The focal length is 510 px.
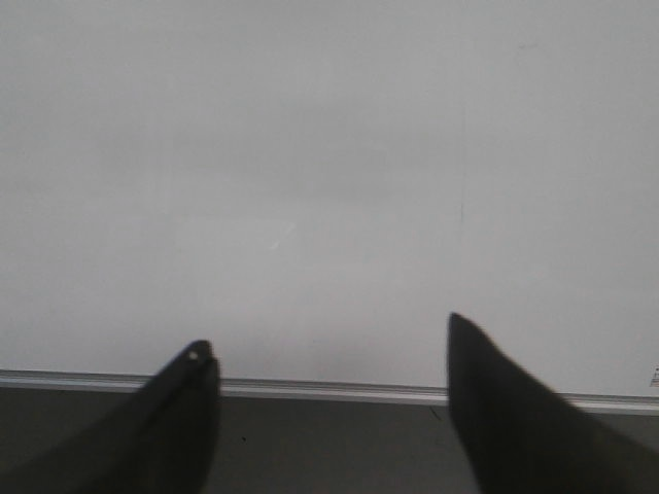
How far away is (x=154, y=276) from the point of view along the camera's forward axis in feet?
1.125

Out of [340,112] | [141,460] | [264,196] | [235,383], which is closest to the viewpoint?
[141,460]

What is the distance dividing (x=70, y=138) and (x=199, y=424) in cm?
24.9

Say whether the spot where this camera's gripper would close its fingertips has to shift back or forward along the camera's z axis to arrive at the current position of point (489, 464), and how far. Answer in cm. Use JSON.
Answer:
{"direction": "back", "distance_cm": 2.3}

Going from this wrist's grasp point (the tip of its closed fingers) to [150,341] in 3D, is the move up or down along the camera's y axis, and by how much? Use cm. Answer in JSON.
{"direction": "down", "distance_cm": 4.5}

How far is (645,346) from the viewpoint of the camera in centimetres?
35.4

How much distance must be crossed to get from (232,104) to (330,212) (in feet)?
0.281

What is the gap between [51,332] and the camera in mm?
372

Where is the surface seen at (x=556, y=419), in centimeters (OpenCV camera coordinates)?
(3.4, 2.7, 7.6)

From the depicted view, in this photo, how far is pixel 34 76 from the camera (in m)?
0.278

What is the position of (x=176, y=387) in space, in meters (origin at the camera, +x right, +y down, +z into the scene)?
(-0.026, 0.027, 0.090)

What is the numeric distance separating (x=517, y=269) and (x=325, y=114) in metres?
0.158

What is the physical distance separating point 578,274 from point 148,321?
29.2cm

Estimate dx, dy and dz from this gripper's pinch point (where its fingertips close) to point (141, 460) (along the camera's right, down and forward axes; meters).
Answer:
(-0.030, 0.001, -0.043)

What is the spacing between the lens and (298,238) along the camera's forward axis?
32.3 centimetres

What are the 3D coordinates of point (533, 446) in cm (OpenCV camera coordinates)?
(3.0, 3.1, 7.4)

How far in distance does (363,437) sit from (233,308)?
0.761 m

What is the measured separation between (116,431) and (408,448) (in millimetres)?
1029

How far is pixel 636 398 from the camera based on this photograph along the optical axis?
1.246 feet

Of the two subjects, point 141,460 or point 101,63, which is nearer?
point 141,460

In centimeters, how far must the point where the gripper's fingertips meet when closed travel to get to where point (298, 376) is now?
27.8

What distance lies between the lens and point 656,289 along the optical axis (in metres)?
0.330

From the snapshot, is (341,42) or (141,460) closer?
(141,460)

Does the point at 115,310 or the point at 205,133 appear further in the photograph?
the point at 115,310

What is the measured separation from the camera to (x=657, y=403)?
0.380 meters

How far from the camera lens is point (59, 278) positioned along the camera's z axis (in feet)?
1.140

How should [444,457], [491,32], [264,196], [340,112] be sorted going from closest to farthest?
[491,32] < [340,112] < [264,196] < [444,457]
